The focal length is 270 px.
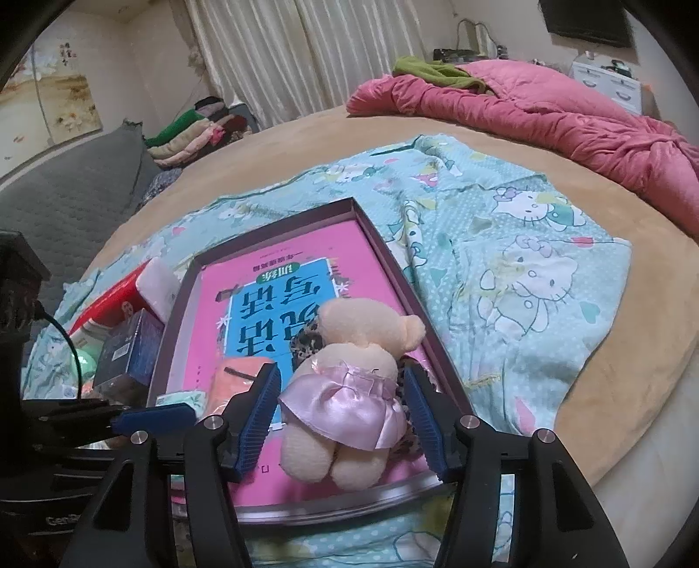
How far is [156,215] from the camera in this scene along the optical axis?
72.0 cm

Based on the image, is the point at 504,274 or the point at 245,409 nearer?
the point at 245,409

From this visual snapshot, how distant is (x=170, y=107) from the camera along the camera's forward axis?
173.2 cm

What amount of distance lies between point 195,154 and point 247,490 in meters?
2.016

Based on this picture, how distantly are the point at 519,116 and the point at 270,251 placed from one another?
59.4cm

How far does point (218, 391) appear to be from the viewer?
173 millimetres

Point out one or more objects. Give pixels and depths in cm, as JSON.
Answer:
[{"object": "plush bear", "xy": [350, 389], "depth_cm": 9.9}]

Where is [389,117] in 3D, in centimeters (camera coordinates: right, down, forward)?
(15.5, -63.8, 78.6)

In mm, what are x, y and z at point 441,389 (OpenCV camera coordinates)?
(60, 56, 155)

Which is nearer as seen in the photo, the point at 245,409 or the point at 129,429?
the point at 245,409

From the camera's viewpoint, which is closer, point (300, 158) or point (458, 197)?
point (458, 197)

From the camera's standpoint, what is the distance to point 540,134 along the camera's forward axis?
37.4 cm

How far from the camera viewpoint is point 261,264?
0.307 meters

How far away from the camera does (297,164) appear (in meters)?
0.591

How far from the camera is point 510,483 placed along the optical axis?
103 mm

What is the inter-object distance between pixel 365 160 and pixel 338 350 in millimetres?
484

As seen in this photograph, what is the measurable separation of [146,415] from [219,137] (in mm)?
1985

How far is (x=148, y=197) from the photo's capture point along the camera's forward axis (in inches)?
43.17
